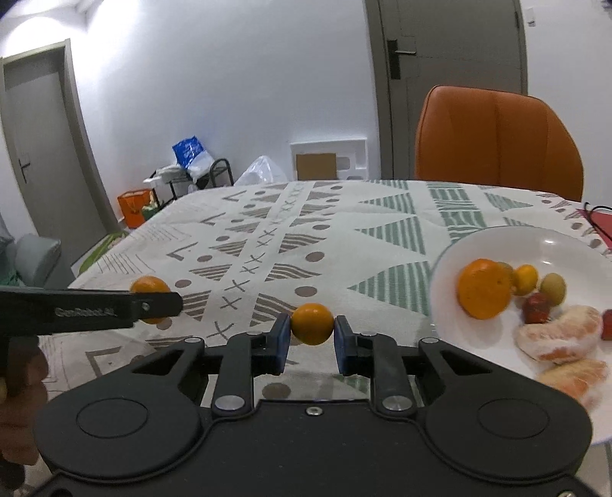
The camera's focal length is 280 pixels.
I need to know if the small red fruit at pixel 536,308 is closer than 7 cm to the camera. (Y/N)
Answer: N
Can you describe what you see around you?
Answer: I see a table with a patterned cloth, with a plate of mixed fruit on the right and a small round orange fruit between my gripper's jaws. Another black gripper reaches in from the left. Behind the table are a chair, white walls, grey doors and some bags.
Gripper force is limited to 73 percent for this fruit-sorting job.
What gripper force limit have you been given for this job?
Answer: My gripper force is limited to 73 percent.
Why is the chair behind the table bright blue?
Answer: It's orange-brown, not blue.
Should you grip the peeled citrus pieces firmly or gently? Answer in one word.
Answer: Gently
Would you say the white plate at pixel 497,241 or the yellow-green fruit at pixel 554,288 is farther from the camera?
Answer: the white plate
